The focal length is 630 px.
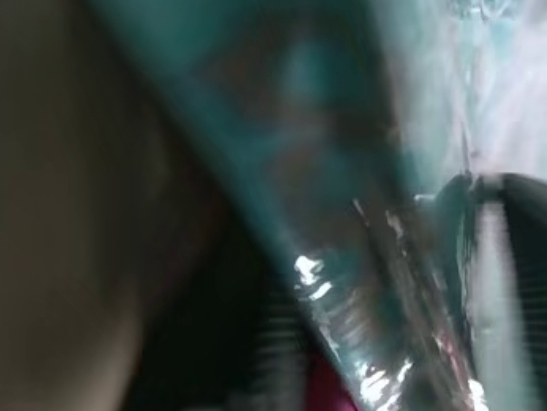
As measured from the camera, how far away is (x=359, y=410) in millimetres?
83

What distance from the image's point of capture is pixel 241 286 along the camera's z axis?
70 millimetres

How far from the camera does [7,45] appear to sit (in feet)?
0.254

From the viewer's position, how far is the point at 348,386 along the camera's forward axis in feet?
0.259

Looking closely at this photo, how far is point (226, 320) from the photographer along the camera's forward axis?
6.7cm

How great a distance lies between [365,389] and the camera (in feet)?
0.259

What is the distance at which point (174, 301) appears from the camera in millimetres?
72

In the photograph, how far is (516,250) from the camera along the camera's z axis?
8.0 cm

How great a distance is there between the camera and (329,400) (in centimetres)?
8.0
